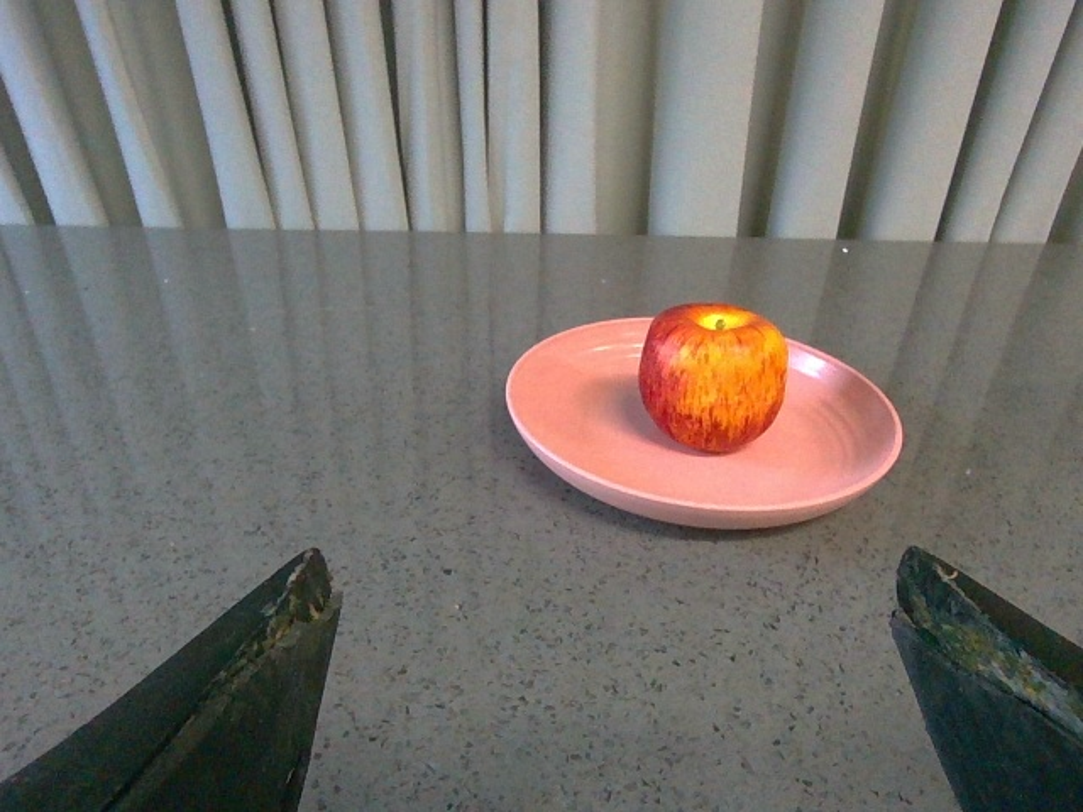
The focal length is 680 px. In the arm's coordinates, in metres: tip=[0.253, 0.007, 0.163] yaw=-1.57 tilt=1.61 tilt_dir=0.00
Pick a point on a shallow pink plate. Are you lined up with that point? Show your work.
Shallow pink plate: at (833, 440)
Spot straight below the gripper: below the picture
Error right in the picture ≈ 0.143 m
Error up in the picture ≈ 0.216 m
Picture right, in the arm's axes = (cos(yaw), sin(yaw)) = (cos(-1.57), sin(-1.57)) = (0.001, -1.000)
Picture up, in the arm's axes = (-sin(yaw), cos(yaw)) = (1.000, 0.001)
Move = error right × picture right + error up × picture up = 0.143 × (0.001, -1.000) + 0.216 × (1.000, 0.001) = (0.216, -0.143) m
Goal = tip + move = (0.253, 0.007) + (0.216, -0.143) = (0.469, -0.136) m
Length of the move = √(0.216² + (-0.143)²) = 0.259 m
Lined up (within 0.02 m)? 0.259 ≥ 0.02, so no
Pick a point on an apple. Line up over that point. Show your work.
Apple: at (716, 359)
Spot straight below the gripper: below the picture
Error right in the picture ≈ 0.072 m
Error up in the picture ≈ 0.200 m
Picture right, in the arm's axes = (cos(yaw), sin(yaw)) = (cos(-1.57), sin(-1.57)) = (0.001, -1.000)
Picture up, in the arm's axes = (-sin(yaw), cos(yaw)) = (1.000, 0.001)
Move = error right × picture right + error up × picture up = 0.072 × (0.001, -1.000) + 0.200 × (1.000, 0.001) = (0.200, -0.072) m
Goal = tip + move = (0.253, 0.007) + (0.200, -0.072) = (0.453, -0.065) m
Length of the move = √(0.200² + (-0.072)²) = 0.213 m
Lined up before moving (within 0.02 m)? 0.213 ≥ 0.02, so no
